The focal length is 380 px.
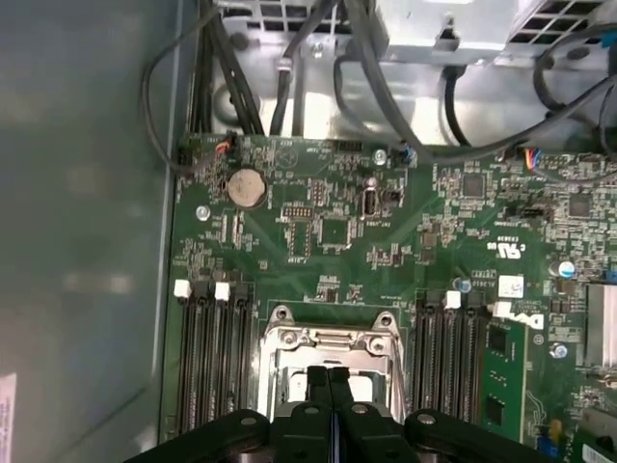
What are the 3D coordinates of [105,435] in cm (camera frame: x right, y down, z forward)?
(-8.3, 8.2, 15.6)

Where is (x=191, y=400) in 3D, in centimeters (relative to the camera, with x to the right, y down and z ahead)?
(-6.1, 8.8, 20.2)

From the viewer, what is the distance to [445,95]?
0.21 m

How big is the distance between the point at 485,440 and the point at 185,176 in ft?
0.59

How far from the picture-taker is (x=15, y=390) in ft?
0.35

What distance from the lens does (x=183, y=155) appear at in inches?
7.96

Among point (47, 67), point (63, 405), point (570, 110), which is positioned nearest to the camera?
point (47, 67)

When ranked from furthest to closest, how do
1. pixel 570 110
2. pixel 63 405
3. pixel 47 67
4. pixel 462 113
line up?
pixel 462 113 → pixel 570 110 → pixel 63 405 → pixel 47 67

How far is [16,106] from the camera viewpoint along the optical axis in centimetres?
9.5

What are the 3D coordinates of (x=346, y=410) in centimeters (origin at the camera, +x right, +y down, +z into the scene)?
(1.2, 5.2, 11.3)

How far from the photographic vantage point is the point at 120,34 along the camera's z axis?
0.483 ft

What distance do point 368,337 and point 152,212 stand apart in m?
0.13

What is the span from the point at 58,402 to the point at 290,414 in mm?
78

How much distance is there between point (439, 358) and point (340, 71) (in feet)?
0.56

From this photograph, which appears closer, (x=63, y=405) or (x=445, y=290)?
(x=63, y=405)

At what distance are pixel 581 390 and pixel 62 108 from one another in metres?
0.27

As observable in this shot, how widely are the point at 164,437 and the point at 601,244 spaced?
0.841ft

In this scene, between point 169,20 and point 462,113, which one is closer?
point 169,20

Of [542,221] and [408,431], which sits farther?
[542,221]

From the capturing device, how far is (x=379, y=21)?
0.13m

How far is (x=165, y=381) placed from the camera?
204 millimetres

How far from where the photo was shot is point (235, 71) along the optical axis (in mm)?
218

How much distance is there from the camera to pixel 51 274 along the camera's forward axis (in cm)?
11.6
